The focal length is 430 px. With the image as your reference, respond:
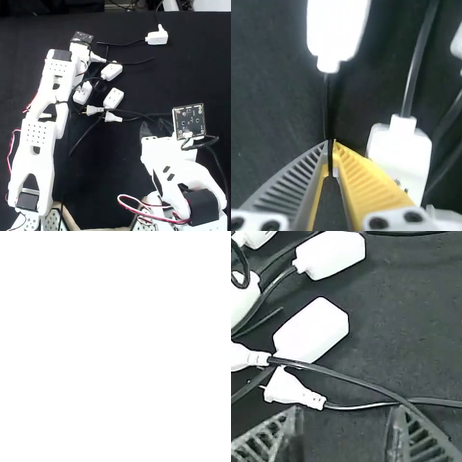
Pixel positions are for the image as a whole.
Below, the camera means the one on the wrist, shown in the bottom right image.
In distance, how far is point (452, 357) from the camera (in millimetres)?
290

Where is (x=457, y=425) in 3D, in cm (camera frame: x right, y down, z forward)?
(6.7, 4.8, 26.6)

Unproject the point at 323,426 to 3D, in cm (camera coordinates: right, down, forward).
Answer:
(-1.4, 5.1, 27.3)

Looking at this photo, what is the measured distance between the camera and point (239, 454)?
0.11m

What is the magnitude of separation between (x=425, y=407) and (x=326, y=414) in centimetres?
6.3

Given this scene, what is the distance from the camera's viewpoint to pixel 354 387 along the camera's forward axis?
28.5 cm

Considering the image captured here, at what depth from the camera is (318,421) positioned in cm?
27.5

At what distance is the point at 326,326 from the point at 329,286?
5.2cm

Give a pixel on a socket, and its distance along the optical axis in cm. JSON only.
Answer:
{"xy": [312, 328], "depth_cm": 29.1}

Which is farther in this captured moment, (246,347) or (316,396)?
(246,347)

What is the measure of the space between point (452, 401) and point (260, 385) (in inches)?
4.92

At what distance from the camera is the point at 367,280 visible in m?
0.33

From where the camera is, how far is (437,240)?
0.35 meters

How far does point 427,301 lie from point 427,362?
0.05 meters

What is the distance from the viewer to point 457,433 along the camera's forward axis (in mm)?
263

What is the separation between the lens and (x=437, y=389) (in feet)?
0.92

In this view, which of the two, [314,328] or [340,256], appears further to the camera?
[340,256]
